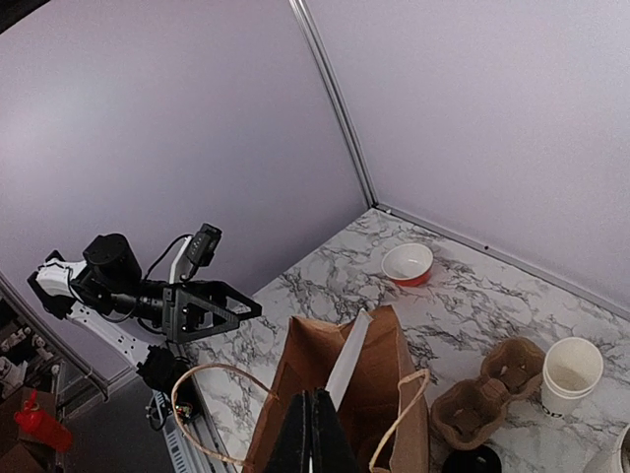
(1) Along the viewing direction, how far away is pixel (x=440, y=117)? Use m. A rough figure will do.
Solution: About 0.66 m.
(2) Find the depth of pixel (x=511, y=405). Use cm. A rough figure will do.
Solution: About 44 cm.
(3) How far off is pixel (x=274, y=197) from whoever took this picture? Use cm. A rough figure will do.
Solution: About 94 cm.
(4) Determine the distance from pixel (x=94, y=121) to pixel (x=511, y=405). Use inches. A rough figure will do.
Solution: About 39 in.
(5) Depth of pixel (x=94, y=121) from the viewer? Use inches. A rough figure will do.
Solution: About 25 in.
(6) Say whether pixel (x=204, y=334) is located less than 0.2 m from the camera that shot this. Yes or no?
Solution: No.
